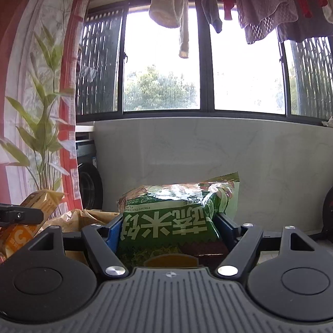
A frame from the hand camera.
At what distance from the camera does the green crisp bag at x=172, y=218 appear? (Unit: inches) approx. 4.4 in
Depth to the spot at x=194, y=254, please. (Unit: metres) approx. 0.100 m
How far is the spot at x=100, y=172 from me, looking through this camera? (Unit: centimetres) approx. 158.3 cm
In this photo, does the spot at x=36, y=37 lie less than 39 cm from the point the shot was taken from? no
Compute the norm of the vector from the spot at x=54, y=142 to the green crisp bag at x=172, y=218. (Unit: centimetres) approx. 75.2 cm
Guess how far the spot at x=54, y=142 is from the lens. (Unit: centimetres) approx. 68.8 cm
